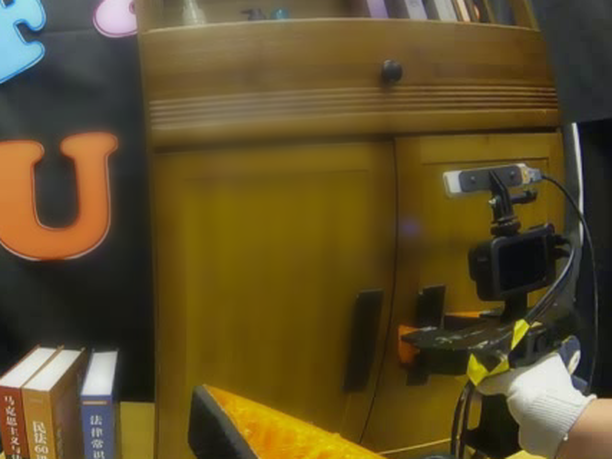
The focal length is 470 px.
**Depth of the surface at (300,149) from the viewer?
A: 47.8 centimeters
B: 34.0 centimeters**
A

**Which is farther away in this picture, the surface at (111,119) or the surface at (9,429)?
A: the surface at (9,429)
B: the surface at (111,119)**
B

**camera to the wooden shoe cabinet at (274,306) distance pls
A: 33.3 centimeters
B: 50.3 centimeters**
B

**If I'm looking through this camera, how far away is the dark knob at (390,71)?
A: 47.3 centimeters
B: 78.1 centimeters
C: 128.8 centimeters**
A

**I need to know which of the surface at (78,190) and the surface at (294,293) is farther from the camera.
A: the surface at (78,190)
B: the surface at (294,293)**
A

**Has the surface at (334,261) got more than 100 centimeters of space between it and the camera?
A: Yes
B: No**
B

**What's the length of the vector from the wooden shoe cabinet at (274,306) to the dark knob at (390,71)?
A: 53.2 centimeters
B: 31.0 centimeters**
B

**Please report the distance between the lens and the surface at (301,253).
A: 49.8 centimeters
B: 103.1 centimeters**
A

